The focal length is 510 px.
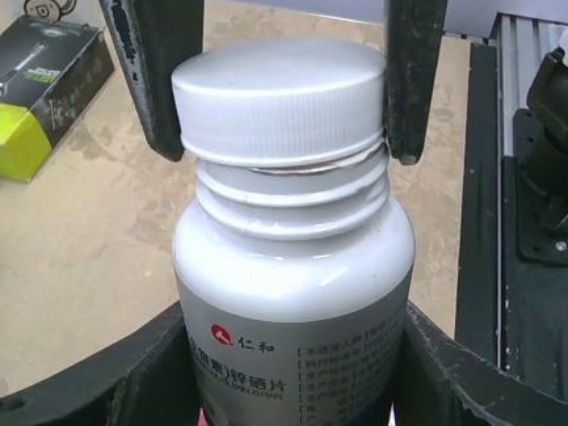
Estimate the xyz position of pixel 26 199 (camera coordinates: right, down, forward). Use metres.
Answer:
(-0.240, -0.012, 0.500)

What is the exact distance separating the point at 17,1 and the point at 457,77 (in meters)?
0.501

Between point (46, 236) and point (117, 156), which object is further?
point (117, 156)

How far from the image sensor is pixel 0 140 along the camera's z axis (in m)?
0.472

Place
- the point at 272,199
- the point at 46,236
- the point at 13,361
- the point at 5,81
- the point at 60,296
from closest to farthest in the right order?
the point at 272,199, the point at 13,361, the point at 60,296, the point at 46,236, the point at 5,81

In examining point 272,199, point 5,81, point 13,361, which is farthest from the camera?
point 5,81

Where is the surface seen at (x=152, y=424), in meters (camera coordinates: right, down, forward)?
(-0.025, 0.040, 0.099)

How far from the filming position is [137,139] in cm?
54.5

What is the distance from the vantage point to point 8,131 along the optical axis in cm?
47.9

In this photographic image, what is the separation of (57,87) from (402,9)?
0.512m

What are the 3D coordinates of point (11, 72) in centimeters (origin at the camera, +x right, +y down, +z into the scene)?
(-26.9, -13.9, 52.9)

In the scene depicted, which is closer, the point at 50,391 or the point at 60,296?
the point at 50,391

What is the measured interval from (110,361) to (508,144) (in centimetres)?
51.8

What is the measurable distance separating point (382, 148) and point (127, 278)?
0.391 meters

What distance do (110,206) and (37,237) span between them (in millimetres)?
67

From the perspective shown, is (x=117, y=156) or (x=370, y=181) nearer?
(x=370, y=181)

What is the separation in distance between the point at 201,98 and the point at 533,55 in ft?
2.157

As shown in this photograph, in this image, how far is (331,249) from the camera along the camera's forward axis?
90 mm

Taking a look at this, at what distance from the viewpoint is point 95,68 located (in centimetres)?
57.3

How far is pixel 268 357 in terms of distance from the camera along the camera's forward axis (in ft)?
0.312

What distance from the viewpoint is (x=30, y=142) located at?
50.1 centimetres

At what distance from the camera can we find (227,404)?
0.109 metres

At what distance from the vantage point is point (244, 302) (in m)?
0.090
